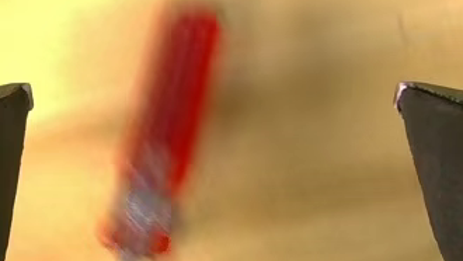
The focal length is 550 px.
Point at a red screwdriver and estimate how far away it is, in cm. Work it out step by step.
Position in the image: (157, 160)
Edge pixels: (123, 153), (188, 171)
Size in pixels = √((188 - 123)² + (171 - 153)²) = 67 px
Actual size ≈ 2.2 cm
Depth = focal length × actual size / size in pixels = 550 × 2.2 / 67 = 18.1 cm
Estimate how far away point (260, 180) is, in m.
0.178
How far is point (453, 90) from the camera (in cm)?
9.5
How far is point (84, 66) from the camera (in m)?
0.197
